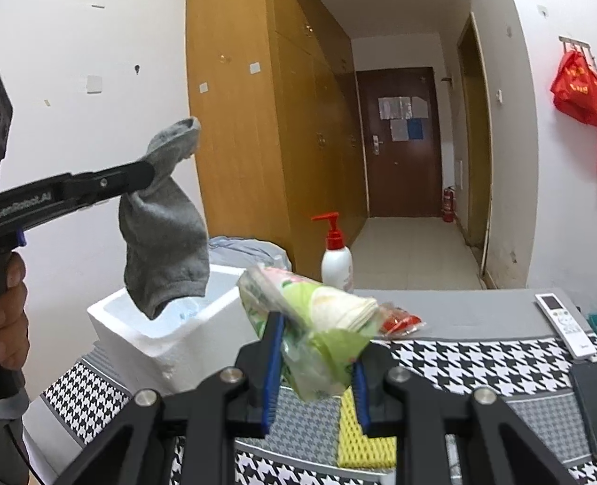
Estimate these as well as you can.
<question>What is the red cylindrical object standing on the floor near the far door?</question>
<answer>It is a fire extinguisher.</answer>
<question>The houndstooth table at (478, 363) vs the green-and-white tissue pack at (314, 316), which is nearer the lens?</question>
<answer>green-and-white tissue pack</answer>
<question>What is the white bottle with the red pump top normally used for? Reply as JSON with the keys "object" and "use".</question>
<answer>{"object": "pump bottle", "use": "dispensing liquid"}</answer>
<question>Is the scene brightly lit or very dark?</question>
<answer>Brightly lit</answer>
